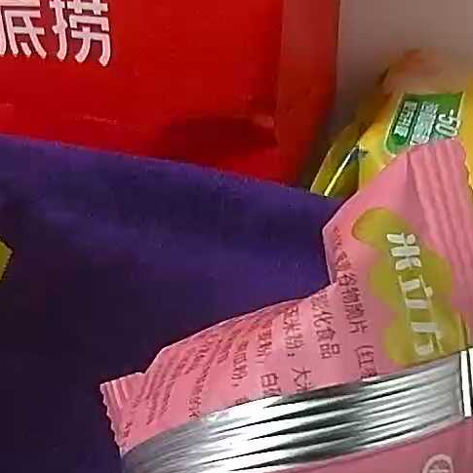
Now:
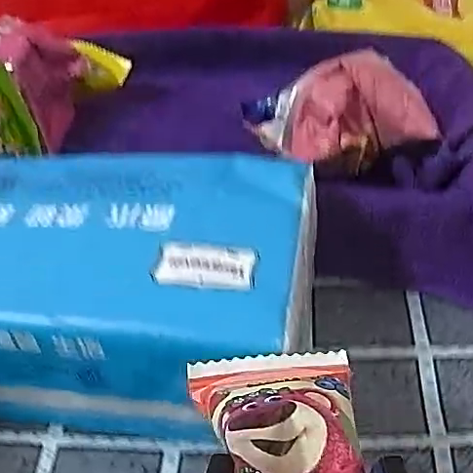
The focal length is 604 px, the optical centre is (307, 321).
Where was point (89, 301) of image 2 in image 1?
out of view
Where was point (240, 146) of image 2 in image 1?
out of view
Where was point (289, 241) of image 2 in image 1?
out of view
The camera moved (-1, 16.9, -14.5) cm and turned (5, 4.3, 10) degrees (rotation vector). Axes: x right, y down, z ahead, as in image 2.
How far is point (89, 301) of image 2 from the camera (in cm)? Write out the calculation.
Same point in image 1: out of view, so can't triangulate
Estimated depth ≈ 15.3 cm
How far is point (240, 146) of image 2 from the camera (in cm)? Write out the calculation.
Same point in image 1: out of view, so can't triangulate
Estimated depth ≈ 30.7 cm
